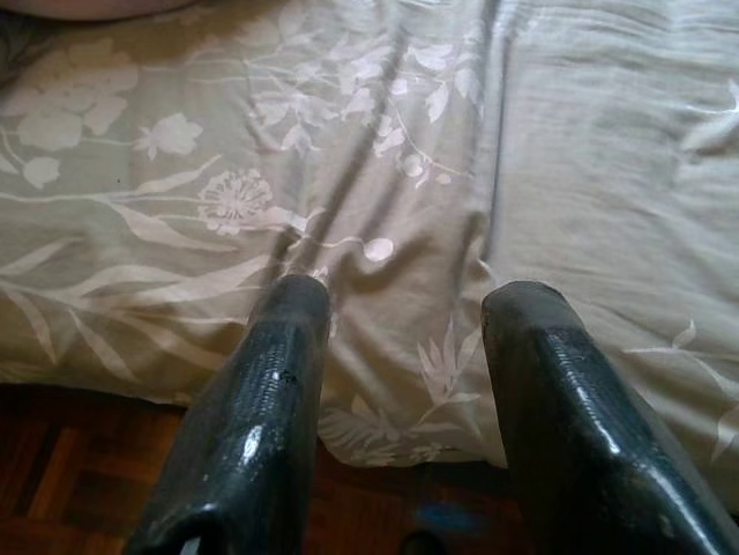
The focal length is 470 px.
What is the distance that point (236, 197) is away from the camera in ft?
1.114

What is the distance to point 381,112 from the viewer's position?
14.42 inches

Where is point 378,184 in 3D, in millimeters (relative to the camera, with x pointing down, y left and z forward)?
(-67, -5, 338)

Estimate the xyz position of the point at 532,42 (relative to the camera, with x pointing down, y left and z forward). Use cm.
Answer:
(-20.3, -14.1, 39.8)

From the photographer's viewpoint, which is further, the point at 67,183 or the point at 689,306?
the point at 67,183

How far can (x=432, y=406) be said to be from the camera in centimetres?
30.8

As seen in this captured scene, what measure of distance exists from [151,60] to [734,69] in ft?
1.614

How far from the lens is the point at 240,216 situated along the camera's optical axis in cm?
33.2

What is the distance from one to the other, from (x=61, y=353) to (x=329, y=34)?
1.098ft

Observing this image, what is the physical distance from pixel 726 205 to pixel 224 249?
0.359 meters

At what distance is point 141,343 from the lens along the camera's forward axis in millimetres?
324

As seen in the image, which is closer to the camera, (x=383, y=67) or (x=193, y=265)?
(x=193, y=265)

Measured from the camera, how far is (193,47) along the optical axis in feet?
1.320

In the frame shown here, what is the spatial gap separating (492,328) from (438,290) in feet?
0.701

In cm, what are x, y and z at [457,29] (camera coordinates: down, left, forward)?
(-21.4, -7.6, 39.9)

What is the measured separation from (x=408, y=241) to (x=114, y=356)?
223mm

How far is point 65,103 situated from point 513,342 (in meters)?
0.436

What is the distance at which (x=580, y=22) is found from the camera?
408 mm

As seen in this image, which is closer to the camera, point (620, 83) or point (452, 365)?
point (452, 365)

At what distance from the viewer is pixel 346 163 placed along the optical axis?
1.138 ft

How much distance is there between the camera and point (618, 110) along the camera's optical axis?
1.205 ft
